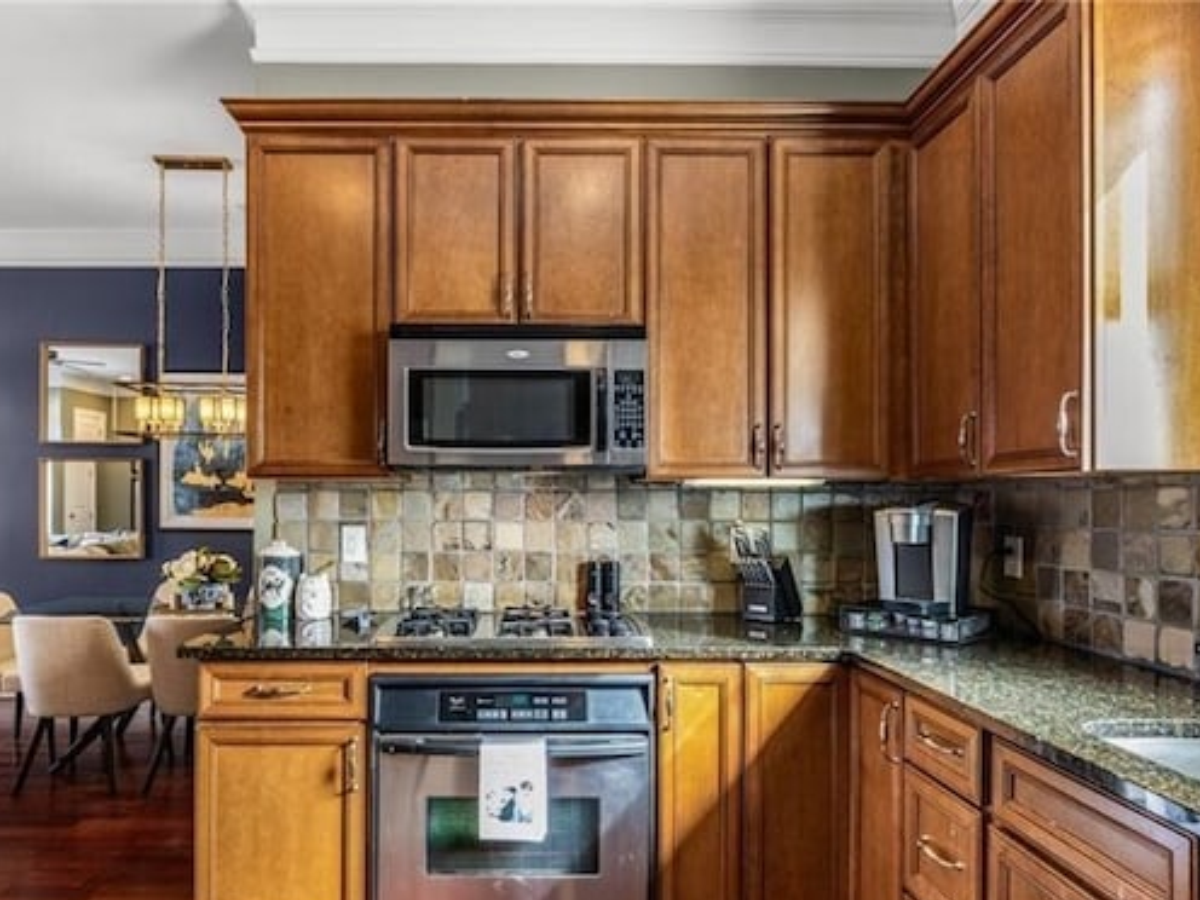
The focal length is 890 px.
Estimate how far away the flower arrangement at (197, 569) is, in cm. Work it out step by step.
Edge pixels: (161, 568), (241, 565)
Actual span ≈ 38.6 cm
Span in the image = √((241 - 161)² + (568 - 565)²) = 80 px
Depth = focal length × actual span / span in the image = 890 × 38.6 / 80 = 429.4 cm
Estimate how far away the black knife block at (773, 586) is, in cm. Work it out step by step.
Edge pixels: (770, 556), (770, 623)
Actual span ≈ 20.9 cm
Span in the image = 623 - 556 = 67 px
Depth = focal length × actual span / span in the image = 890 × 20.9 / 67 = 277.6 cm
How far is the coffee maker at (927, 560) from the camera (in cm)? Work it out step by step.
Edge pixels: (950, 505), (950, 618)
Actual span ≈ 32.4 cm
Span in the image = 618 - 505 = 113 px
Depth = focal length × actual span / span in the image = 890 × 32.4 / 113 = 255.2 cm
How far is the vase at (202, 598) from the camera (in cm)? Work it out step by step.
Edge pixels: (177, 597), (234, 597)
Actual span ≈ 27.5 cm
Span in the image = 234 - 177 = 57 px
Depth = focal length × actual span / span in the image = 890 × 27.5 / 57 = 429.4 cm
